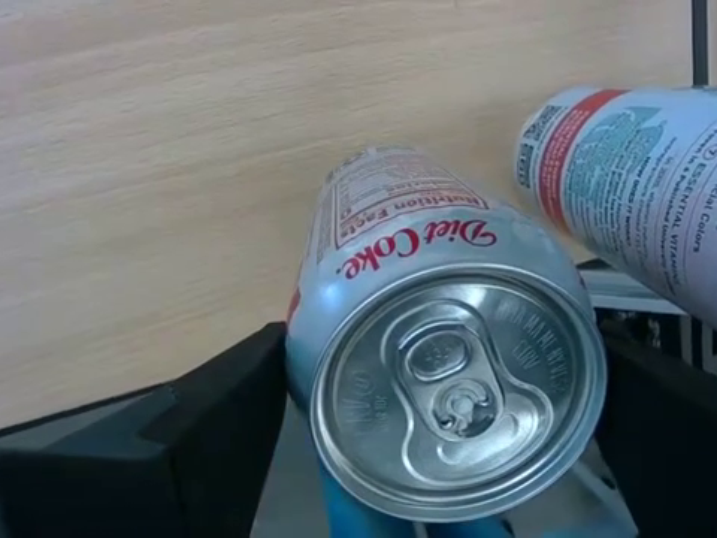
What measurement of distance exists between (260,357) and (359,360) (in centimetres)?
1.9

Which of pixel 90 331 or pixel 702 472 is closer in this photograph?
pixel 702 472

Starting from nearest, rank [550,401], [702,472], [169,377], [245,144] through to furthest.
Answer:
[702,472]
[550,401]
[245,144]
[169,377]

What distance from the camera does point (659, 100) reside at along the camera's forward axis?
0.403 feet

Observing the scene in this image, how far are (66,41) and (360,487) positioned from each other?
0.565ft

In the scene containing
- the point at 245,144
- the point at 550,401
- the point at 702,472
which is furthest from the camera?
the point at 245,144

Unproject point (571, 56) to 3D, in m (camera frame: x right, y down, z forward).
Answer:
(0.084, -0.084, 0.185)

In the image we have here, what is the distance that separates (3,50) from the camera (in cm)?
16.9

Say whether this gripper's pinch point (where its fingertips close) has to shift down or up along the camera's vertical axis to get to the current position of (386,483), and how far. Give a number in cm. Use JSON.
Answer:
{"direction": "down", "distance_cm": 2.1}

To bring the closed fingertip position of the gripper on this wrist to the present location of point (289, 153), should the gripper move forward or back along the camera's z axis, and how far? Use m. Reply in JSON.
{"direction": "forward", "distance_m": 0.079}

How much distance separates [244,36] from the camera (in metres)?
0.173

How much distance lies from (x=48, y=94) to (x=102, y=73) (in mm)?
20

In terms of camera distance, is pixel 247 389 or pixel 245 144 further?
pixel 245 144

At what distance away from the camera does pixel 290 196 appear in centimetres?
19.3

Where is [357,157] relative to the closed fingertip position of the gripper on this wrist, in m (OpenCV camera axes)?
(-0.019, -0.057, 0.062)

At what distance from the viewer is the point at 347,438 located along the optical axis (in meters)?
0.087

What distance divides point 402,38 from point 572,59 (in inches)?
2.72

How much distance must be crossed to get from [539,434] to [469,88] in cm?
14.1

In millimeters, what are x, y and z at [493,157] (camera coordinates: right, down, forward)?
(56, -46, 196)

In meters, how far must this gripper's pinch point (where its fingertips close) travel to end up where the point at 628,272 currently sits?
0.060

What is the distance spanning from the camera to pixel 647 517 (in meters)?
0.078

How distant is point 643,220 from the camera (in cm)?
11.0

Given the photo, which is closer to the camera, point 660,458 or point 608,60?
point 660,458

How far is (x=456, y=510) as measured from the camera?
3.47 inches

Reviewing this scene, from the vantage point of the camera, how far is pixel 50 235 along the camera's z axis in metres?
0.190

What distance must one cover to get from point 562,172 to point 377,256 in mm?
98

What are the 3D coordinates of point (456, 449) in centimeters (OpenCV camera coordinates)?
(1.8, 3.3, 8.7)
